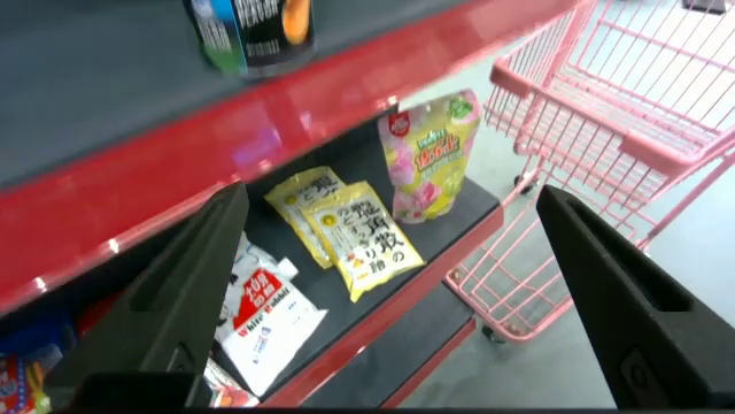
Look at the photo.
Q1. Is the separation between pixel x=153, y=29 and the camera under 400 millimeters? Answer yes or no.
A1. yes

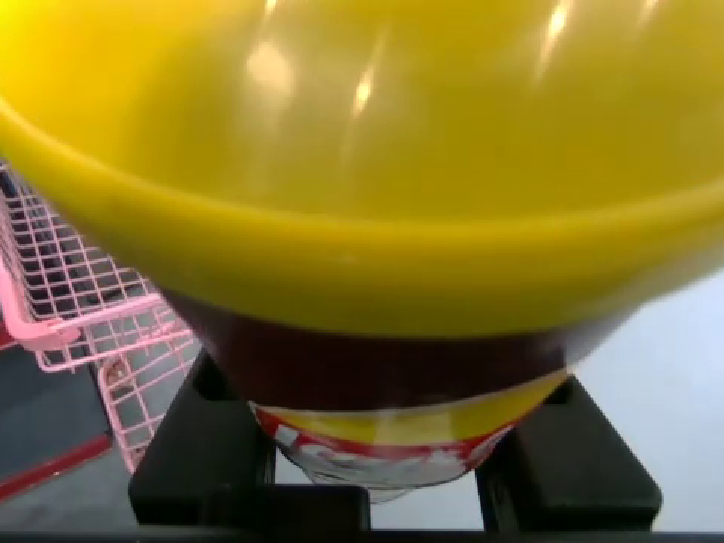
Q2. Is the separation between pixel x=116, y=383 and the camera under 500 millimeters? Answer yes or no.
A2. no

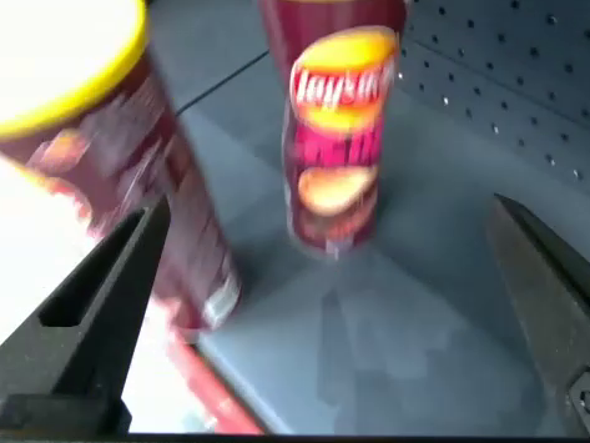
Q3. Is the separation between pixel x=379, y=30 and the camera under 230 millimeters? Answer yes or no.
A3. yes

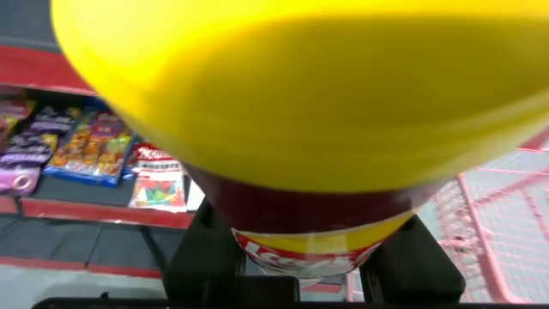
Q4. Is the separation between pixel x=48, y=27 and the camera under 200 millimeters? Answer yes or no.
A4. no

